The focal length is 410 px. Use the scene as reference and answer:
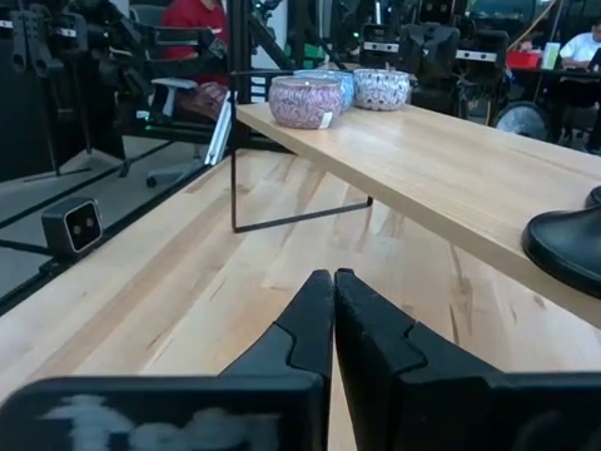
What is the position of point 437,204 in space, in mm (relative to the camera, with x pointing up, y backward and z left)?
(11, -208, -70)

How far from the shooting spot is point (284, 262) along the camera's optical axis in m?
0.425

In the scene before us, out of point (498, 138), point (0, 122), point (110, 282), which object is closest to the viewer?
point (498, 138)

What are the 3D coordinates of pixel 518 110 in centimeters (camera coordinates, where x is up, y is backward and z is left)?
(81.9, -289.1, -156.2)

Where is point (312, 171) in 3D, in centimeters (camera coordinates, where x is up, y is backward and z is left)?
(9.2, -68.9, -2.0)

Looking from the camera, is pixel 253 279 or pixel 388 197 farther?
pixel 253 279

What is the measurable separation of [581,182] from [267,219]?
1.124 ft

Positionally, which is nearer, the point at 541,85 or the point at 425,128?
the point at 425,128

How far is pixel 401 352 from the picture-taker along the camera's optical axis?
65 mm

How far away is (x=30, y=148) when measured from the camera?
2.747 m

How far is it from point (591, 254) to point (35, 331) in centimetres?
36.2

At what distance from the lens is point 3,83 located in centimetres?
249.9

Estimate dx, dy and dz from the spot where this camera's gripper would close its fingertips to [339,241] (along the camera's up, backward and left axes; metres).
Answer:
(0.000, -0.364, -0.034)

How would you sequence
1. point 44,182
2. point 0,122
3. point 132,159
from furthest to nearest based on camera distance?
point 132,159 > point 44,182 > point 0,122

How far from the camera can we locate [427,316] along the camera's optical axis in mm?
357

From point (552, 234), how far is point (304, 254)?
0.301 meters

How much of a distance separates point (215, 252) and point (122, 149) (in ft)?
10.114

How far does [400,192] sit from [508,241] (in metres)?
0.063

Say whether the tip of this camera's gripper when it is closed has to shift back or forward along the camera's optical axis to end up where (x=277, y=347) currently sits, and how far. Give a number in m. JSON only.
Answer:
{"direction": "back", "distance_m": 0.043}

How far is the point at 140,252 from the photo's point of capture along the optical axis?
1.407 ft

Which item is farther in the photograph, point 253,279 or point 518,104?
point 518,104

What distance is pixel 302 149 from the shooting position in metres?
0.308

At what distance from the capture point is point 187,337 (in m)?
0.321

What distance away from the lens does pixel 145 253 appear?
0.427 metres

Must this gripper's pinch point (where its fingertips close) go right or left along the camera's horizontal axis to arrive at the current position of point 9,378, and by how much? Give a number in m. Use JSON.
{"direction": "left", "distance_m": 0.208}

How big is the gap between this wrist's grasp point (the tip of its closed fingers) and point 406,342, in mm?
41

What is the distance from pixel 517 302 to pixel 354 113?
0.784 feet
